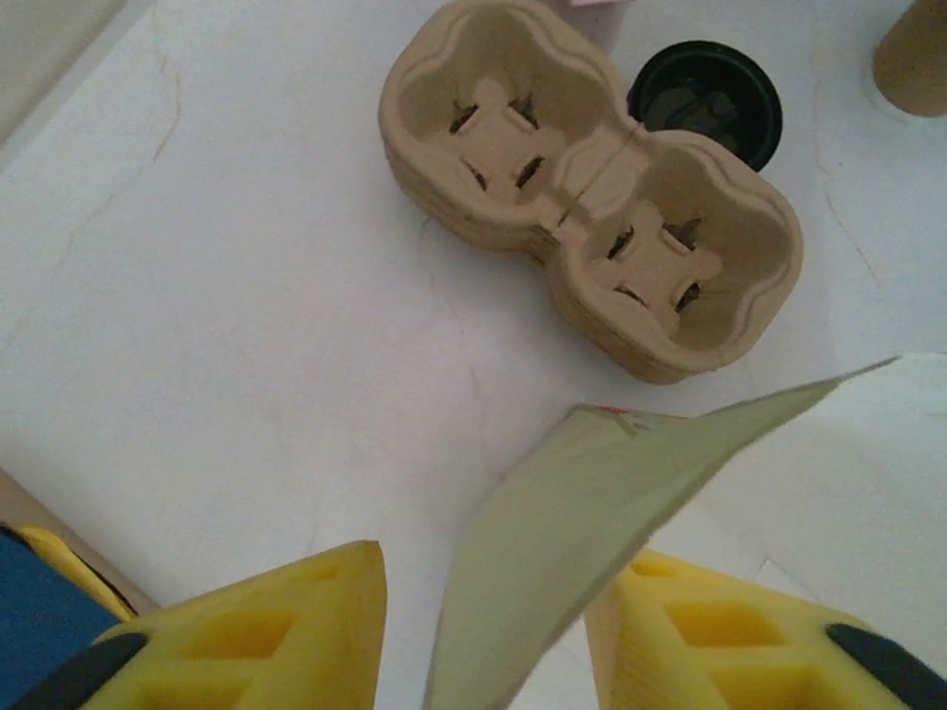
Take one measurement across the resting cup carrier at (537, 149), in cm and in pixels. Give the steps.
Real span ~ 21.5 cm
Edges: (406, 45), (764, 330)
Span in the image = sqrt((764 - 406)**2 + (330 - 45)**2) = 458 px
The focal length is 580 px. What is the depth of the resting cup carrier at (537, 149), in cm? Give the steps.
Depth = focal length * real span / span in the image = 580 * 21.5 / 458 = 27.2 cm
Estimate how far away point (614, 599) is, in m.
0.076
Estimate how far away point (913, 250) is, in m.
0.367
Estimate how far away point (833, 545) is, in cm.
33.7
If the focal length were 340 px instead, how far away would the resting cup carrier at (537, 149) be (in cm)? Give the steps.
Depth = focal length * real span / span in the image = 340 * 21.5 / 458 = 16.0 cm
